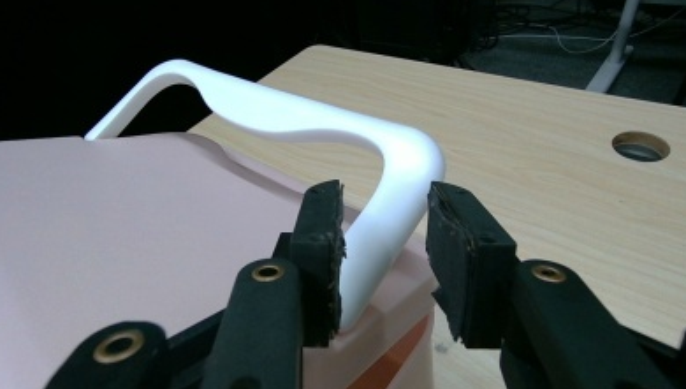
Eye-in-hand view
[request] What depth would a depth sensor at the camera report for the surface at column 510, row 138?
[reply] approximately 432 millimetres
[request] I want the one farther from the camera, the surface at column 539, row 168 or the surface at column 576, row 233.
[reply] the surface at column 539, row 168
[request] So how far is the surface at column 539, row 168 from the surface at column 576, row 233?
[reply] approximately 86 millimetres
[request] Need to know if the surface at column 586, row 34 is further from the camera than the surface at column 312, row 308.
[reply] yes
